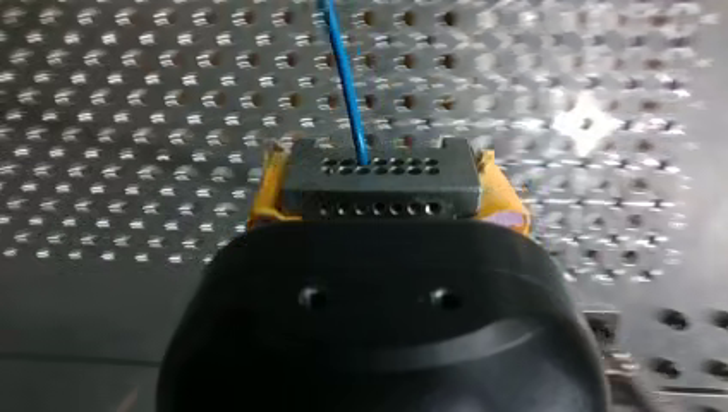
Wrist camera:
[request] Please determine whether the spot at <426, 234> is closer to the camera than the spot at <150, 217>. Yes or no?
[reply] Yes.
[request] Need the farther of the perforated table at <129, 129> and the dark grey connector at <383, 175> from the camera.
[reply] The perforated table.
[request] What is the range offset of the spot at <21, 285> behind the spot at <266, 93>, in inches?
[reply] 1.6 inches.
